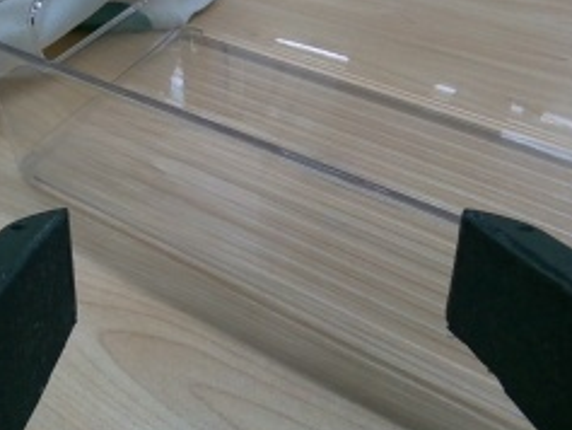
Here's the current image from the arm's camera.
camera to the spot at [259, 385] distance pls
about 182 mm
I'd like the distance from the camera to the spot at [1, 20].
about 198 mm
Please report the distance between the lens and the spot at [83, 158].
about 209 mm
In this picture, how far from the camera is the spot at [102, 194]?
about 228 mm
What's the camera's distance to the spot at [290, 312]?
about 202 mm
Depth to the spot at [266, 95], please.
about 290 mm
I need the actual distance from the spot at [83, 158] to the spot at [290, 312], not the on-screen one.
about 105 mm
